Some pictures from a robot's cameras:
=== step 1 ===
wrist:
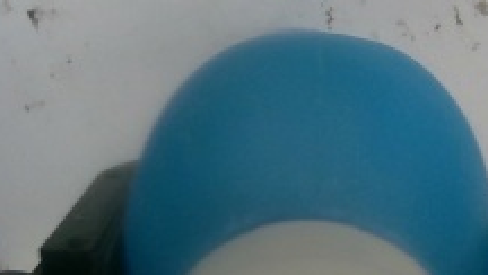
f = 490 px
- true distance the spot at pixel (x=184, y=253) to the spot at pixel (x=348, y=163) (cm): 2.8
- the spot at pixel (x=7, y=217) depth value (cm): 24.3
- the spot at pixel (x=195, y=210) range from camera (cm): 7.4
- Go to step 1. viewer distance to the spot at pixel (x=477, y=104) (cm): 21.7
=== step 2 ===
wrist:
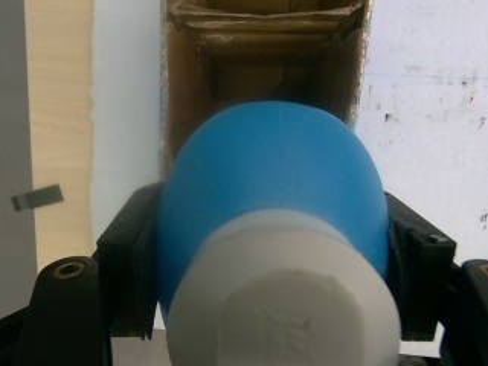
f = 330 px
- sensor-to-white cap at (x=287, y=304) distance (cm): 5.2
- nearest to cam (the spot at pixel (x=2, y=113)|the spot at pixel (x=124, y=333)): spot at pixel (x=124, y=333)
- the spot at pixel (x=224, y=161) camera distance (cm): 7.7
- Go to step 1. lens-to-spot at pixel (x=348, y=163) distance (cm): 7.2
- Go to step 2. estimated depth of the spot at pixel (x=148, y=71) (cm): 33.8
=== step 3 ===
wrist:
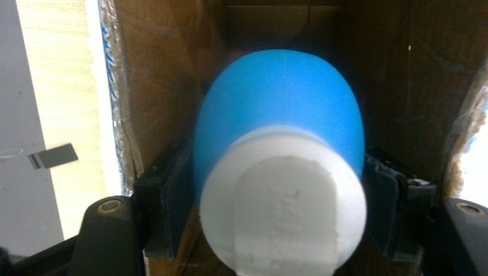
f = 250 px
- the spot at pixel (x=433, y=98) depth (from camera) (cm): 7.9
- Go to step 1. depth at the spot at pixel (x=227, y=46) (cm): 22.1
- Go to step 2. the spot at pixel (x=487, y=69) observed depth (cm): 32.7
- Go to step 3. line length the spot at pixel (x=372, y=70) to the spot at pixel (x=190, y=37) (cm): 9.4
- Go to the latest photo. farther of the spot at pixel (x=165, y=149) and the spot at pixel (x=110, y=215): spot at pixel (x=165, y=149)
